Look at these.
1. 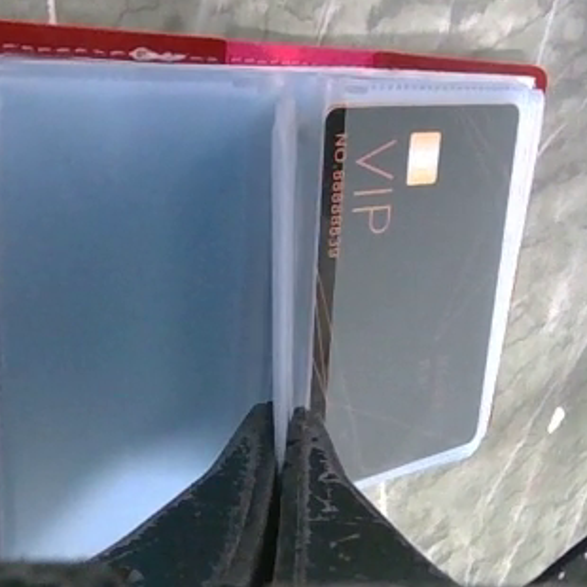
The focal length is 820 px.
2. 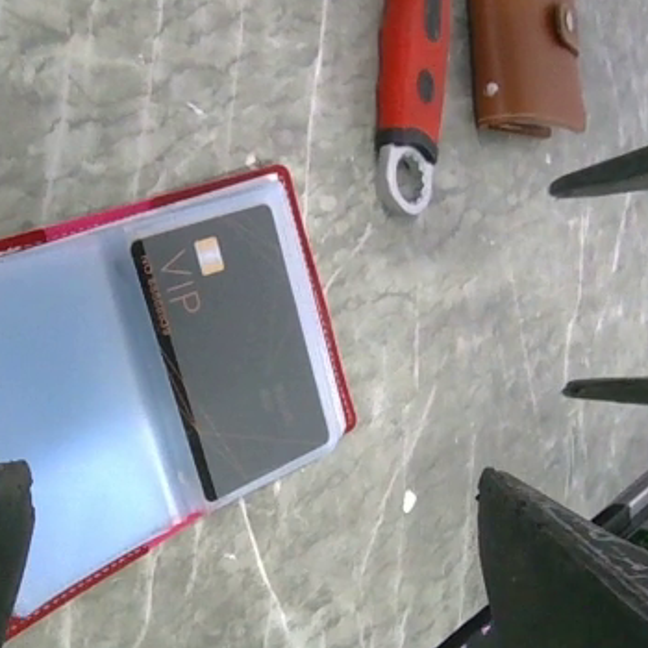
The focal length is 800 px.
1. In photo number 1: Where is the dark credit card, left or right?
right
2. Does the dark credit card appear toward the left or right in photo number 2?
left
